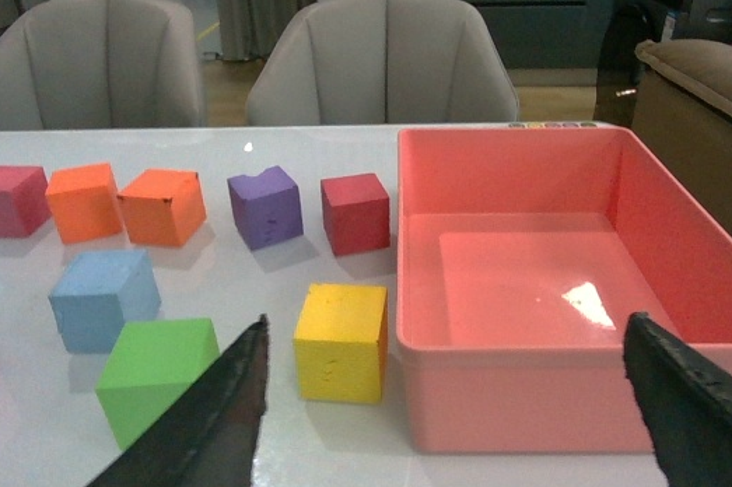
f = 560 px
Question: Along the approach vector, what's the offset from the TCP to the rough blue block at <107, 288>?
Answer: 265 mm

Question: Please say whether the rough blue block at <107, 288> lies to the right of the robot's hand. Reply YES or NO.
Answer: NO

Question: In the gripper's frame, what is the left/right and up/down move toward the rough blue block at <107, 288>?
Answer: left 220 mm, down 203 mm

